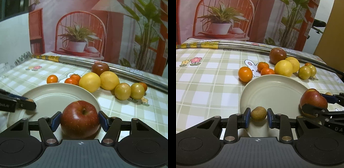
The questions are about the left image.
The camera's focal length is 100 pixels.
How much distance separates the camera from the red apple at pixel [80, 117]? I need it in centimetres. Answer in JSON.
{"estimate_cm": 11.7}
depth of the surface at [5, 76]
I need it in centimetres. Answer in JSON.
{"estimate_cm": 34.2}
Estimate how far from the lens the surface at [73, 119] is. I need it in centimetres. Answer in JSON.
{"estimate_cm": 11.5}
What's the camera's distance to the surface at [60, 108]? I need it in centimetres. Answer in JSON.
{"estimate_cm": 21.3}
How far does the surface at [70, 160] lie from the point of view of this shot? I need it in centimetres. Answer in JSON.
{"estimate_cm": 3.7}
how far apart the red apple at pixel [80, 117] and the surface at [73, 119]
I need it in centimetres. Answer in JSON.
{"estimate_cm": 0.9}
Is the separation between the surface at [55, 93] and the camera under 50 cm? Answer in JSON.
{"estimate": true}
